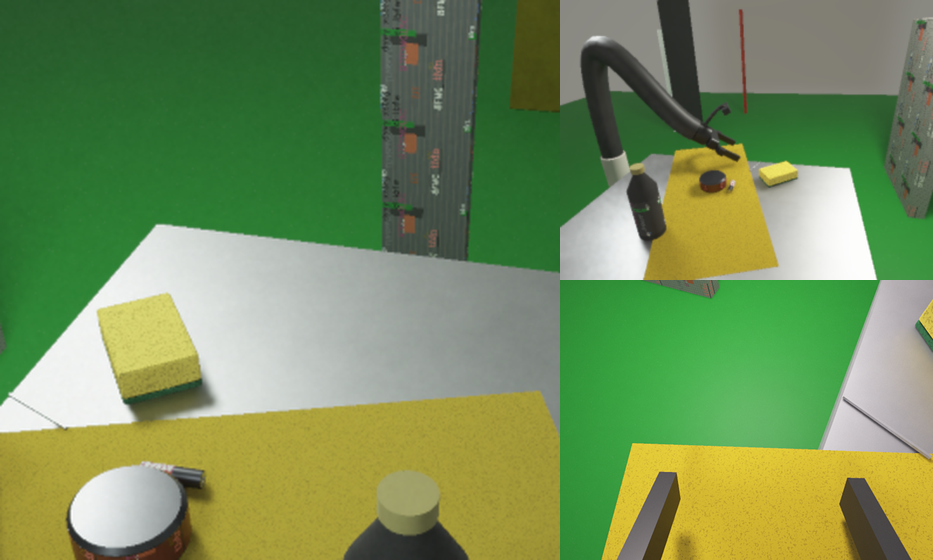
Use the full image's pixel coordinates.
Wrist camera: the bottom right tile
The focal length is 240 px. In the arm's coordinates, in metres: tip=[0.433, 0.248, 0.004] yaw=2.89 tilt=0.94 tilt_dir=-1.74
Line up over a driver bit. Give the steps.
Driver bit: pixel (888, 427)
Spot straight below the gripper: (762, 492)
Gap right in the picture ≈ 0.096 m
Gap up in the picture ≈ 0.049 m
Picture right, in the arm's axes = (cos(yaw), sin(yaw)) = (cos(2.89), sin(2.89)) = (-0.969, 0.249)
Picture up, in the arm's axes = (-sin(yaw), cos(yaw)) = (-0.249, -0.969)
Move = gap right · picture right + gap up · picture up = 0.096 · (-0.969, 0.249) + 0.049 · (-0.249, -0.969) = (-0.105, -0.024) m
Target = tip + move = (0.433, 0.248) + (-0.105, -0.024) = (0.328, 0.224) m
Distance to move = √((-0.105)² + (-0.024)²) = 0.108 m
Lined up before moving (within 0.02 m)? 0.108 ≥ 0.02, so no
